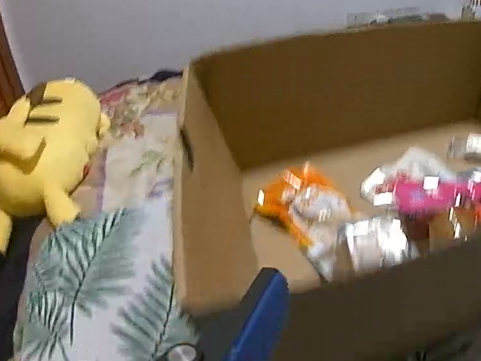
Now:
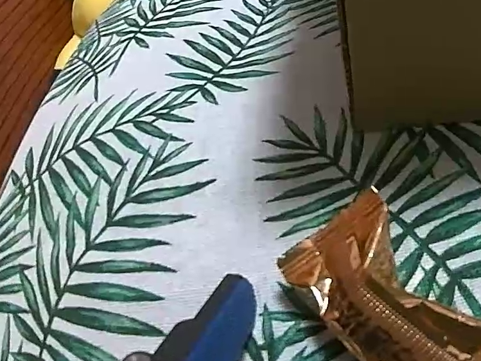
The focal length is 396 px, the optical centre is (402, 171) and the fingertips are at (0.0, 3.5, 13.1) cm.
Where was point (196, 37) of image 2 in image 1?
[127, 309]
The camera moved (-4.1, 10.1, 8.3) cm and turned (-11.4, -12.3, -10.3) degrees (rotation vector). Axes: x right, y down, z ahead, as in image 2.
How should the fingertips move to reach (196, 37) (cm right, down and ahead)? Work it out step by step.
Same point in image 1: (127, 309)
Lens distortion: too large to triangulate
Estimated depth ≈ 21.0 cm
Right of the camera ≈ -12.6 cm
Down from the camera ≈ -8.2 cm
From the fingertips = (right, down, depth) - fingertips = (-12.6, -8.2, 21.0) - (0.0, 3.5, 13.1) = (-12.6, -11.7, 7.9) cm
Between the fingers? no
